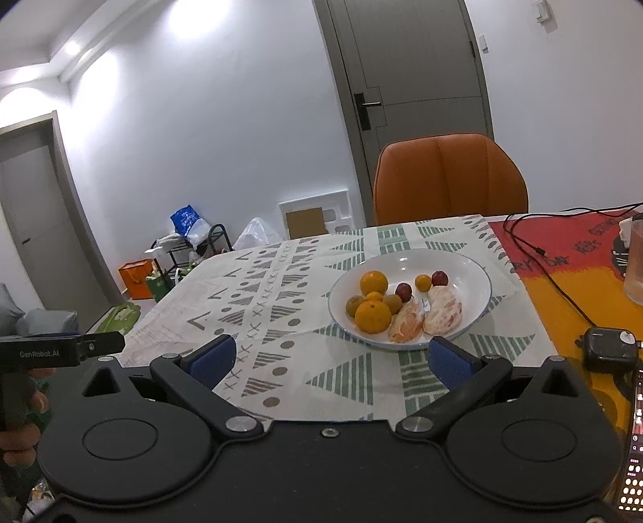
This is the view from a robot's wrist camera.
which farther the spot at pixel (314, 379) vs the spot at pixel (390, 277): the spot at pixel (390, 277)
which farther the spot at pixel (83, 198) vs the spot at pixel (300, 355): the spot at pixel (83, 198)
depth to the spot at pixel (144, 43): 4.8 feet
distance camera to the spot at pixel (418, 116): 5.1 feet
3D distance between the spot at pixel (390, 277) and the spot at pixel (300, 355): 0.6 feet
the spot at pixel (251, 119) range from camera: 5.6 feet
